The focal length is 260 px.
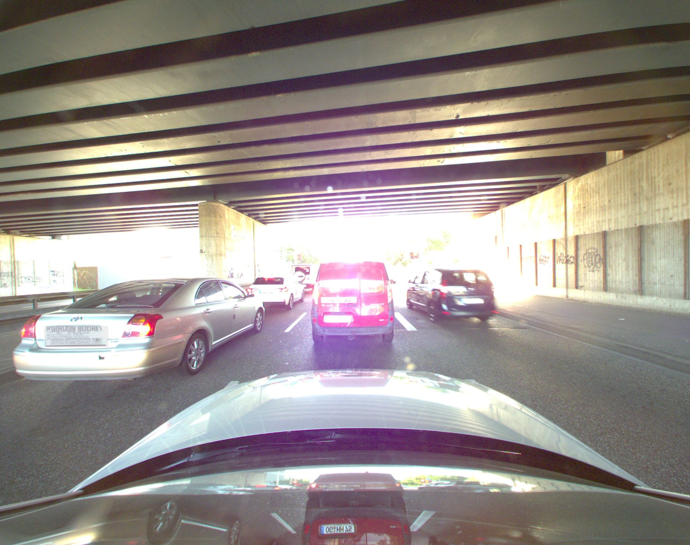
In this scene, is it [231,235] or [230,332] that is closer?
[230,332]

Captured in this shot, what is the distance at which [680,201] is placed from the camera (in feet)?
21.8

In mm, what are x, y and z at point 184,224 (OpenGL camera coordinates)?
(-12852, 3571, -20112)

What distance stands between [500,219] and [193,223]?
2049cm

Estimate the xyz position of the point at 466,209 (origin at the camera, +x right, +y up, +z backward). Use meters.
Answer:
(7.74, 3.99, -17.06)

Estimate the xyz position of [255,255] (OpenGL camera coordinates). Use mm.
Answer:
(-6182, 1011, -16961)

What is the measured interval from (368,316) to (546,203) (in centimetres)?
1086

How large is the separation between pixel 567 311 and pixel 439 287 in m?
4.18

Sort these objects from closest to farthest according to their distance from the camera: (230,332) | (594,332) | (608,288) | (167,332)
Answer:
1. (167,332)
2. (230,332)
3. (594,332)
4. (608,288)

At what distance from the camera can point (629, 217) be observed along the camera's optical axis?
7910 mm

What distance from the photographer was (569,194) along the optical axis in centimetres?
1005

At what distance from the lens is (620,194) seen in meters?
8.12

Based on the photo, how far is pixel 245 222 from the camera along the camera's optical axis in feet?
50.8

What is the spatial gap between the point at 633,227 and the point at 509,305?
406 centimetres

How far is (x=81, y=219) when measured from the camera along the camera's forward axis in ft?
55.2

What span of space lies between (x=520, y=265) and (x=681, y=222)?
21.3 ft

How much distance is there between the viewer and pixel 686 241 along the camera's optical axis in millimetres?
6532

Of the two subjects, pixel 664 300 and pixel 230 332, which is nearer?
pixel 230 332

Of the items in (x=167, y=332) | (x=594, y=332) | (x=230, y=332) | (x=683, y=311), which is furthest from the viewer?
(x=683, y=311)

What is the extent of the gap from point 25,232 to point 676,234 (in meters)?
38.4

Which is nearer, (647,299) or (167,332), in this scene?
(167,332)

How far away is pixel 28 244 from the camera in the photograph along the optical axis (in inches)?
814

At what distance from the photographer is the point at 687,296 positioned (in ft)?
21.5
